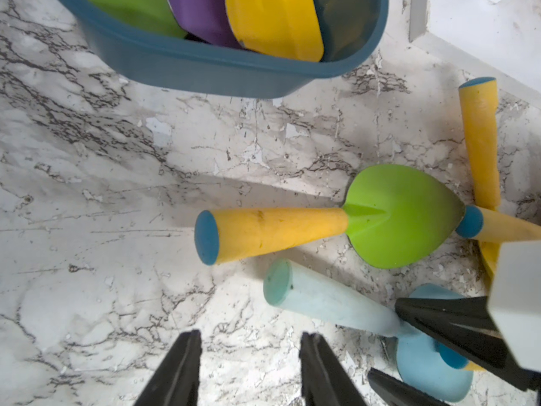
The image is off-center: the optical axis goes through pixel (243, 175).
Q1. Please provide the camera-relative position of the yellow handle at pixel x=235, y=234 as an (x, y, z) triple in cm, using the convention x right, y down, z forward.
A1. -0.7, 2.3, 14.0

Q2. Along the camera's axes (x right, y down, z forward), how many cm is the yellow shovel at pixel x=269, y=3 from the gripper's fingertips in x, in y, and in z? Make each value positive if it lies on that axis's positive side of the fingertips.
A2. 1.3, -15.4, 8.3

